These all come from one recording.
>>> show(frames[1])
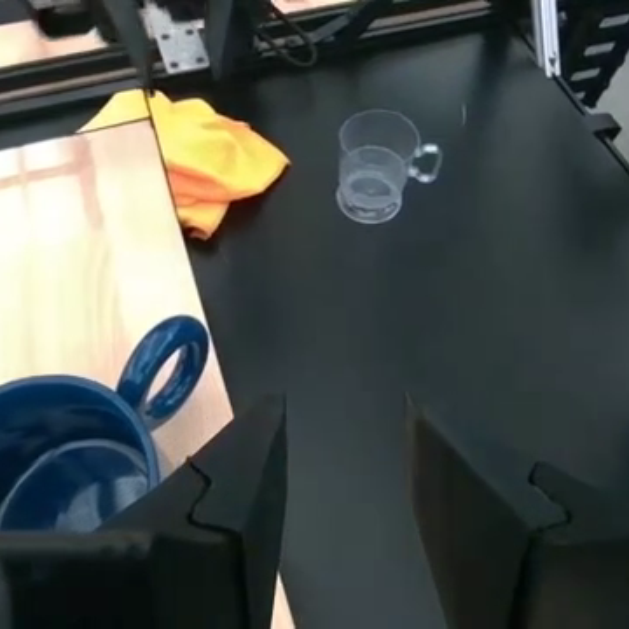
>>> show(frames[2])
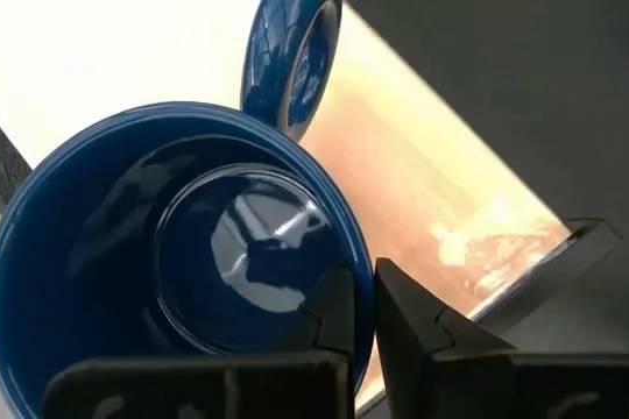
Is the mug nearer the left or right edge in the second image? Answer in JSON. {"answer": "left"}
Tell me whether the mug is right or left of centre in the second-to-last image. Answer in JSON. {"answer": "left"}
